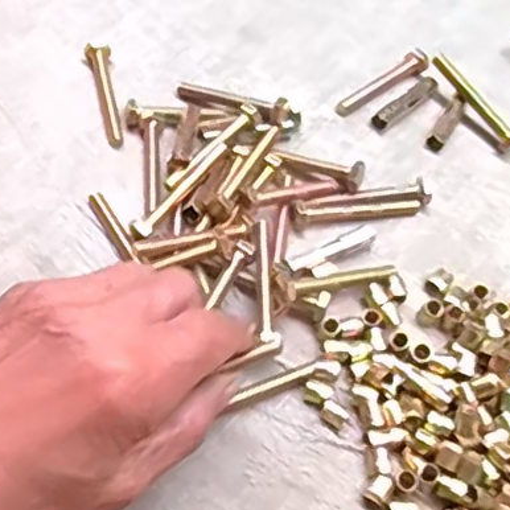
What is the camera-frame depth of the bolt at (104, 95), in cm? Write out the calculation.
Opposite edges: (97, 46), (112, 147)
Actual span across the view ≈ 5.5 cm
Span in the image = √((112 - 97)² + (147 - 46)²) = 102 px
Focal length ≈ 770 px
Distance = focal length × actual span / span in the image = 770 × 5.5 / 102 = 41.5 cm
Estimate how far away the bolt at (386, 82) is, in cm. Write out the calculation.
Opposite edges: (339, 115), (426, 54)
Actual span across the view ≈ 5.9 cm
Span in the image = √((426 - 339)² + (115 - 54)²) = 106 px
Distance = focal length × actual span / span in the image = 770 × 5.9 / 106 = 42.9 cm
